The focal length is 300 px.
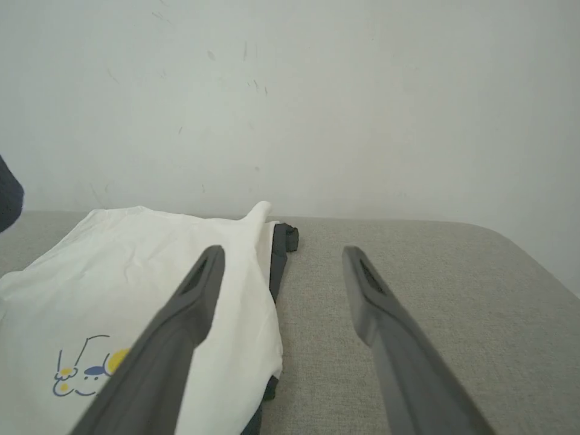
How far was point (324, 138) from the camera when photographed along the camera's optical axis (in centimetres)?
59.3

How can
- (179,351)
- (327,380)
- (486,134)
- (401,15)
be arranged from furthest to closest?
(486,134)
(401,15)
(327,380)
(179,351)

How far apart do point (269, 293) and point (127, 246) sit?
224 millimetres

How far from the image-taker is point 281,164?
623mm

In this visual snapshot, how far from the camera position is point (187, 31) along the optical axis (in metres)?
0.521

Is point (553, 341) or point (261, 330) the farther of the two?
point (553, 341)

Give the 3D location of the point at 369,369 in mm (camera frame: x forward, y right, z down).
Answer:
(247, 66, 127)

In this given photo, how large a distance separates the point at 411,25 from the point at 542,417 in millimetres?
553

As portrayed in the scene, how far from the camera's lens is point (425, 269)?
37.6cm

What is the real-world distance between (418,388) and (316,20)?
22.81 inches

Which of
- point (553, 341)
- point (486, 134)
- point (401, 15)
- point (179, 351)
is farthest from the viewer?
point (486, 134)

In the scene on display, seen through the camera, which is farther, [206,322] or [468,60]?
[468,60]

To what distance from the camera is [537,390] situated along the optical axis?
0.774 ft

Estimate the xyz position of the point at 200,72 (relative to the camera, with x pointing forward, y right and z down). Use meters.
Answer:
(0.550, -0.168, -0.273)

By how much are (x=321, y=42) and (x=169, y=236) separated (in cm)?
41.6

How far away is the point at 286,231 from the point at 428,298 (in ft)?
0.613

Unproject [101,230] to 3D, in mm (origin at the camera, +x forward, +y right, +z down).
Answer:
(419, -272, 19)

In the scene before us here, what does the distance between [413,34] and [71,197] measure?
0.805 metres

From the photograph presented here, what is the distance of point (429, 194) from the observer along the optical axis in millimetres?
633

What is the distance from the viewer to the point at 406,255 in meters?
0.403

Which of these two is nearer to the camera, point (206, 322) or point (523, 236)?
point (206, 322)

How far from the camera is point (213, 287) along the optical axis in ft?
0.300

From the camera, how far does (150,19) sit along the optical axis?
515mm
